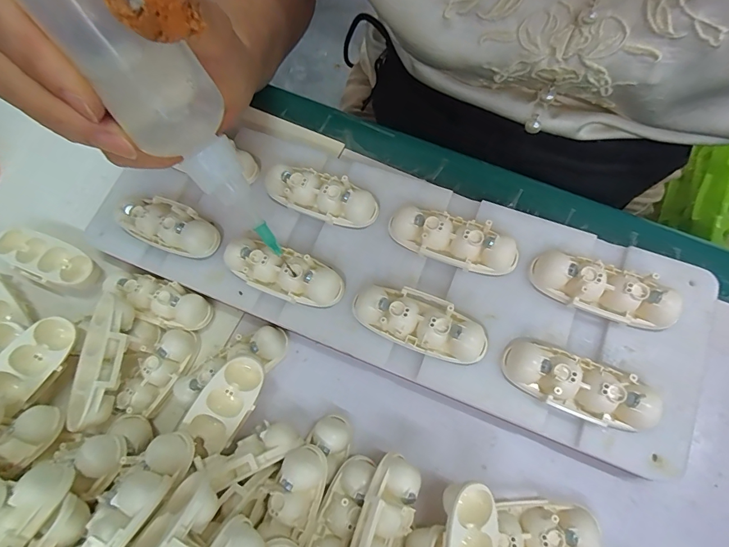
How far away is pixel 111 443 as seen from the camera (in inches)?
7.16

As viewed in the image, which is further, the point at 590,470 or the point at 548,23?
the point at 548,23

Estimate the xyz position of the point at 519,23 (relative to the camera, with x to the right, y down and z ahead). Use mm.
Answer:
(82, -133, 213)

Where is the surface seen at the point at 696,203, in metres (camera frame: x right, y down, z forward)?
(0.339, -0.072, 0.411)

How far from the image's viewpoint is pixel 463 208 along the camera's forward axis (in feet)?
0.695

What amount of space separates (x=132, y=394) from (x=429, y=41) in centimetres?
25.0

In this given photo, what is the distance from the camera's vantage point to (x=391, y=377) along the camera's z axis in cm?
20.9

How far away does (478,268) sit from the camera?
0.641 ft

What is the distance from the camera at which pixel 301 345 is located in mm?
218

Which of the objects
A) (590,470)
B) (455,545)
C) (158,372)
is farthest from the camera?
(158,372)

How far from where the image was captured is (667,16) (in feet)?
0.626

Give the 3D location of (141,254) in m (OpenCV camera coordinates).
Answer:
(-0.125, -0.011, 0.226)

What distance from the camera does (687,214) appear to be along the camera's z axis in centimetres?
43.1

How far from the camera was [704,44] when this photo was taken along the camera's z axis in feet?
0.641

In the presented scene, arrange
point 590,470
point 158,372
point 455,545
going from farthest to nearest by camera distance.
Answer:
1. point 158,372
2. point 590,470
3. point 455,545

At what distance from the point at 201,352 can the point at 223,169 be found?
11.0 centimetres

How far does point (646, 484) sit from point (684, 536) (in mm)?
24

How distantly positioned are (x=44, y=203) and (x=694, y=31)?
38.0cm

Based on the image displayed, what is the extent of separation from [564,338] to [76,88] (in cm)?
21.6

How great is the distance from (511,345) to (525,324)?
0.044 feet

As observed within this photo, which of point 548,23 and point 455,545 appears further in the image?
point 548,23

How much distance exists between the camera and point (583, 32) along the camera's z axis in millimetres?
207
